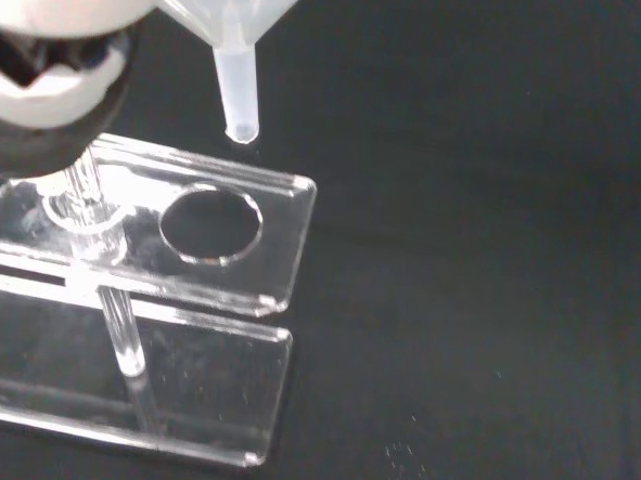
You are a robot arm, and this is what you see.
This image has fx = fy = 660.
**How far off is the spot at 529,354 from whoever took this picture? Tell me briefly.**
The spot at 529,354 lies at roughly 48.1 centimetres from the camera.

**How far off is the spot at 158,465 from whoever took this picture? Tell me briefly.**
The spot at 158,465 lies at roughly 40.8 centimetres from the camera.

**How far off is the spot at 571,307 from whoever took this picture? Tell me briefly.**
The spot at 571,307 lies at roughly 51.0 centimetres from the camera.

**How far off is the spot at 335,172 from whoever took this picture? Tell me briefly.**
The spot at 335,172 lies at roughly 56.8 centimetres from the camera.

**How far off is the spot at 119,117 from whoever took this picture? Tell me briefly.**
The spot at 119,117 lies at roughly 58.2 centimetres from the camera.

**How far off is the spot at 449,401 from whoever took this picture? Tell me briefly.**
The spot at 449,401 lies at roughly 45.3 centimetres from the camera.

